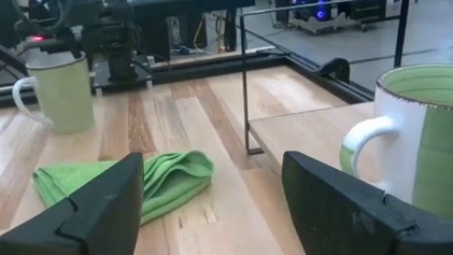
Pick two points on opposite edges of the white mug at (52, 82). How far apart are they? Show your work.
Real span ~ 12.3 cm
Endpoints: (52, 54), (52, 127)
Span in pixels = 127 - 54 = 73 px
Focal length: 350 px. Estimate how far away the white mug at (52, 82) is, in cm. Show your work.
Depth = focal length * real span / span in pixels = 350 * 12.3 / 73 = 59.0 cm
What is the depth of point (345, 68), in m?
0.664
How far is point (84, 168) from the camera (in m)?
0.418
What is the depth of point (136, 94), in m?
0.723
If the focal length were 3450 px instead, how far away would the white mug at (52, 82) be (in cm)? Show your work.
Depth = focal length * real span / span in pixels = 3450 * 12.3 / 73 = 581.3 cm
